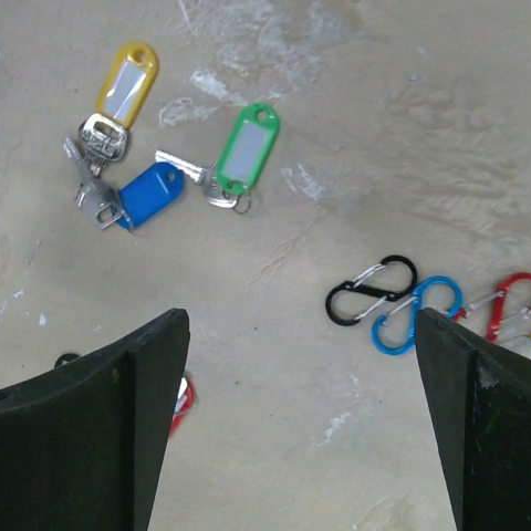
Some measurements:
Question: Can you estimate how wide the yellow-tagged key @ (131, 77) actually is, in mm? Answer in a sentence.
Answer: The breadth of the yellow-tagged key @ (131, 77) is about 23 mm.

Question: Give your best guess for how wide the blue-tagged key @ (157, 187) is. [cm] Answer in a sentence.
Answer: The blue-tagged key @ (157, 187) measures 2.2 cm across.

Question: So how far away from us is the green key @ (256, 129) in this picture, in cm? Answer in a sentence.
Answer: The green key @ (256, 129) lies at roughly 22.4 cm from the camera.

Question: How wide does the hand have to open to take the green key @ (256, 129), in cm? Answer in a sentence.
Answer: The green key @ (256, 129) measures 2.2 cm across.

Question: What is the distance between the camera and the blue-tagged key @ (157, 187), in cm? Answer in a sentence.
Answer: The estimated depth of the blue-tagged key @ (157, 187) from the camera is 23.6 cm.

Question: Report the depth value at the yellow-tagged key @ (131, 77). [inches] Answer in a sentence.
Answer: The yellow-tagged key @ (131, 77) sits 9.1 in from the camera.

